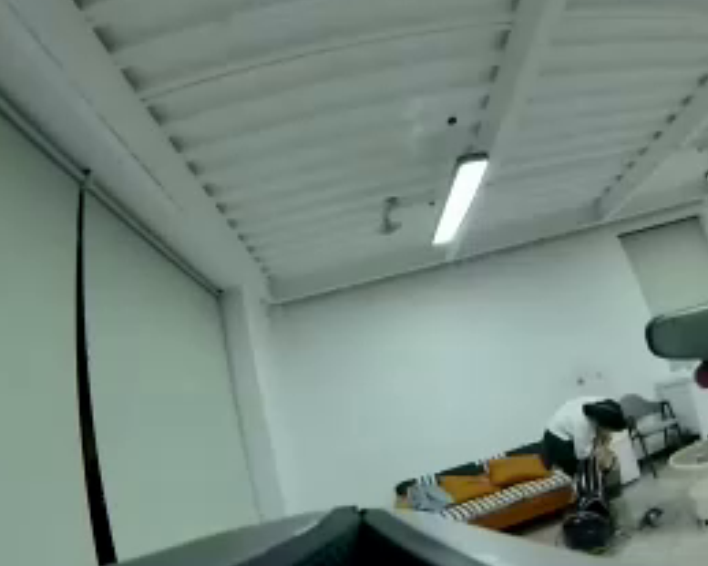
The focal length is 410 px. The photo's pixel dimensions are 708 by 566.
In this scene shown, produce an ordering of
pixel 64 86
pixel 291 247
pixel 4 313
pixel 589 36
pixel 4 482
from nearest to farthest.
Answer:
1. pixel 4 482
2. pixel 4 313
3. pixel 64 86
4. pixel 589 36
5. pixel 291 247

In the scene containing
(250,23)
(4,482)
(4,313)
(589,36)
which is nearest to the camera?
(4,482)

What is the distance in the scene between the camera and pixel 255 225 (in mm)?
3315

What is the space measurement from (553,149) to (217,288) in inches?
121.80

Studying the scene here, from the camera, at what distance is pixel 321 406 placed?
4.095 metres

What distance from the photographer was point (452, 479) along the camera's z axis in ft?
12.211

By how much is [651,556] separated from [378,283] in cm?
352.5

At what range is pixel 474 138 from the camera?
288.7 centimetres

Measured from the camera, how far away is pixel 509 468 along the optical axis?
3.689 m

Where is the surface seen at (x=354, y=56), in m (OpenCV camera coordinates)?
(-0.002, -1.153, 1.959)

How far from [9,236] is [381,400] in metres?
3.558

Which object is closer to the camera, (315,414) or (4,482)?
(4,482)

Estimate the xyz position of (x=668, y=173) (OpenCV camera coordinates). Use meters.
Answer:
(3.741, -1.352, 4.171)

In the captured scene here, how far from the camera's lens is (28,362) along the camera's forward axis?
3.745ft

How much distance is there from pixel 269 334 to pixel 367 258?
1363mm

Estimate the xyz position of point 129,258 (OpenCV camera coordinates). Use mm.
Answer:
(-1191, -140, 2046)

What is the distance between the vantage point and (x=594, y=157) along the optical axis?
3.520 m

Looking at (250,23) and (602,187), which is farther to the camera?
(602,187)

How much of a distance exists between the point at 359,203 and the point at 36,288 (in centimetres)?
254.1

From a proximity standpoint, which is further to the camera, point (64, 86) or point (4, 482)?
point (64, 86)

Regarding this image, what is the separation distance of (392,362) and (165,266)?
2.553m

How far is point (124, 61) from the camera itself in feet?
5.286

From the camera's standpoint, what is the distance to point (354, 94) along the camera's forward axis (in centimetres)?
222.5
